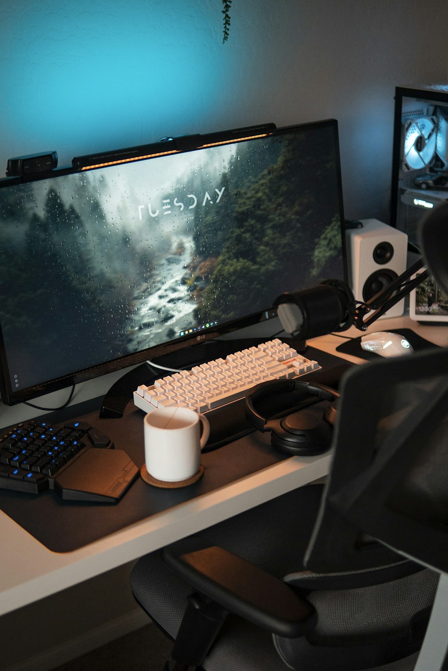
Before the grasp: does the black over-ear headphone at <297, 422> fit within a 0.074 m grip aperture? nope
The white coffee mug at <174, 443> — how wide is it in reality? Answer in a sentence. For the white coffee mug at <174, 443>, the width is 0.12 m.
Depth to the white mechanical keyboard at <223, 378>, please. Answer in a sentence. The camera is separated from the white mechanical keyboard at <223, 378> by 1.91 m.
